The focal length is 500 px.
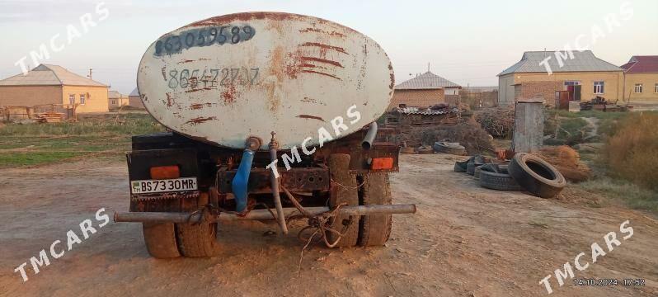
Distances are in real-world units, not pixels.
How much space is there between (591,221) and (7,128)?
31.5 m

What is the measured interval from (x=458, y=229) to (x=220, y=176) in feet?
11.2

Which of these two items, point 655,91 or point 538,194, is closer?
point 538,194

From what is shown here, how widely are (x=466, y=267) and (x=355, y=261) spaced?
103 centimetres

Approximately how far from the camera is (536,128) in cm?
1391

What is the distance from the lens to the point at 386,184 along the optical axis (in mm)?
4824

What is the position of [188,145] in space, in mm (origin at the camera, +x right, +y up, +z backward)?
(-1313, 27, -4633)

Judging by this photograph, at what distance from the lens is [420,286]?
4.12m

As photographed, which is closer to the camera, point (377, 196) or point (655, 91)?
point (377, 196)

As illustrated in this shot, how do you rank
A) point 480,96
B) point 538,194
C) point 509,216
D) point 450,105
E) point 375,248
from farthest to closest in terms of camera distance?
point 480,96 > point 450,105 > point 538,194 > point 509,216 > point 375,248

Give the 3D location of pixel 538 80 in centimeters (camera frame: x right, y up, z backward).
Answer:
(1990, 645, -4703)

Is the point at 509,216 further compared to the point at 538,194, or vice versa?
the point at 538,194

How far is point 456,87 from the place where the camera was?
3828 cm

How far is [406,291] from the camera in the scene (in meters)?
4.01

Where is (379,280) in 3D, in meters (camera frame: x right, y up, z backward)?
(0.43, -1.13, -4.25)

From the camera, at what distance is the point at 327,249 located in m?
5.08

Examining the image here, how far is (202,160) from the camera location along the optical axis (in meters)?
4.46

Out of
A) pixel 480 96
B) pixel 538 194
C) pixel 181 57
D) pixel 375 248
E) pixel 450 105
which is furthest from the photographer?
pixel 480 96

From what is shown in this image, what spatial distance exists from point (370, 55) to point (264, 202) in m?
1.69

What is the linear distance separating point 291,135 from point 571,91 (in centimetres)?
4888

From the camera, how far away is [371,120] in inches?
170

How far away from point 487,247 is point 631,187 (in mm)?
6143

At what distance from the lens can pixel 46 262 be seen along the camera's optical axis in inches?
194
